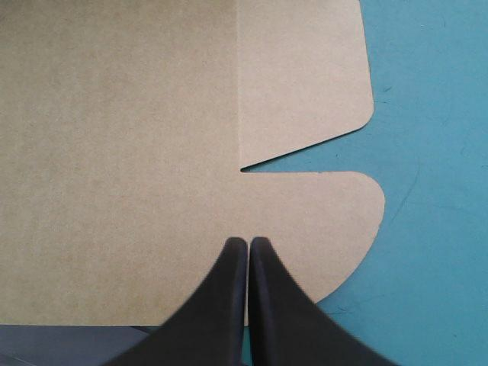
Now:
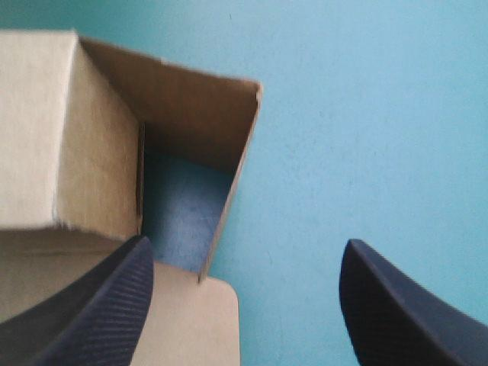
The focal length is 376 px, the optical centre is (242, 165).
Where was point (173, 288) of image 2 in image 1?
[322, 41]
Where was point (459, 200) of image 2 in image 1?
out of view
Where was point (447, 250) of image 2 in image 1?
out of view
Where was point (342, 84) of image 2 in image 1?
out of view
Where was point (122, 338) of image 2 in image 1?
on the gripper
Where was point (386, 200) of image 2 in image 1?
out of view
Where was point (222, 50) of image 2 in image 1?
out of view
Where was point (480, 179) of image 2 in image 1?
out of view
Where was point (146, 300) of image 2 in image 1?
on the gripper
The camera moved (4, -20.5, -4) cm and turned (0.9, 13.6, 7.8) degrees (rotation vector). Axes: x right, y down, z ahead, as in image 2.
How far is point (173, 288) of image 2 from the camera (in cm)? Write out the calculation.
In image 1: (322, 41)
Lens distortion: small
Without the rotation = (322, 41) rotated by (-0.9, -13.6, -7.8) degrees = (215, 46)
Shift in y = 46 - 288 = -242 px
Pixels from centre = 46 - 165 = -119 px
Depth = (focal length * move down - pixels from centre * move ahead) / shift = (376 * (-20.5) - (-119) * (-4)) / (-242) = (-7708 - 476) / (-242) = -8184 / (-242) = 33.8 cm
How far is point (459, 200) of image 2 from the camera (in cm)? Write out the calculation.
In image 1: out of view, so can't triangulate
Estimated depth: about 39.6 cm
